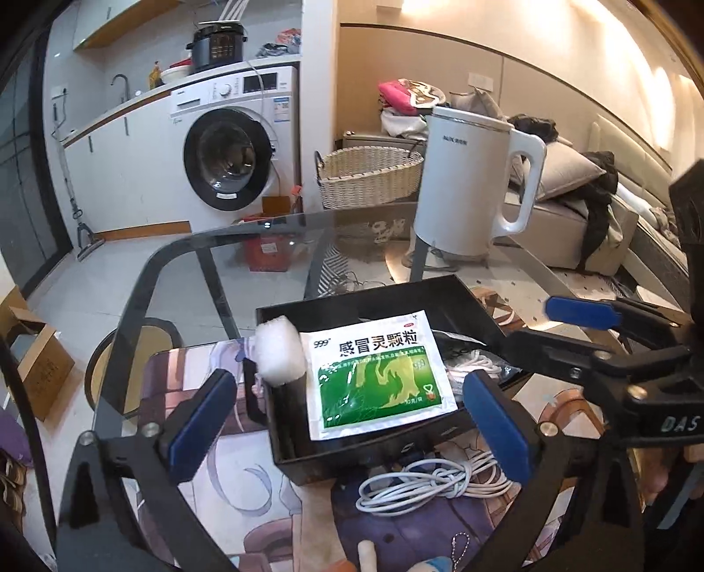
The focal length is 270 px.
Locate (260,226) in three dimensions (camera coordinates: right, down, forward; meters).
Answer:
(-0.169, -0.124, 0.479)

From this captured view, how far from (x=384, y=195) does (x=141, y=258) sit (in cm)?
136.4

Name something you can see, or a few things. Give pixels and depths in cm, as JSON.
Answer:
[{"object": "white kettle", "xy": [473, 185], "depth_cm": 34.1}, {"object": "green packet", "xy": [381, 374], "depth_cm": 15.4}]

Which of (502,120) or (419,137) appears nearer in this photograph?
(502,120)

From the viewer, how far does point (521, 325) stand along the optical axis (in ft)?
0.939

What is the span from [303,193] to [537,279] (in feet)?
3.479

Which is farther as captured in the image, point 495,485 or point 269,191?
point 269,191

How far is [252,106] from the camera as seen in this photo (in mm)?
863

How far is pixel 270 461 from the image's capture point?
6.75 inches

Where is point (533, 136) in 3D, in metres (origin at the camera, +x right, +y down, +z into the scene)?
(0.254, -0.217, 0.265)

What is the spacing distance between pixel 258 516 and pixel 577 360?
21.5 cm

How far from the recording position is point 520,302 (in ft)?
1.123

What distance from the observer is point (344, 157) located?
107.1 centimetres

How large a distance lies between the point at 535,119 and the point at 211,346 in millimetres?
1591

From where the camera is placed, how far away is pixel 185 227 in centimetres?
133.5

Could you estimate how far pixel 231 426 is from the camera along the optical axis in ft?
0.626

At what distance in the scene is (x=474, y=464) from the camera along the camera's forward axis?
16.1 cm

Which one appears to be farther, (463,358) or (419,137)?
(419,137)
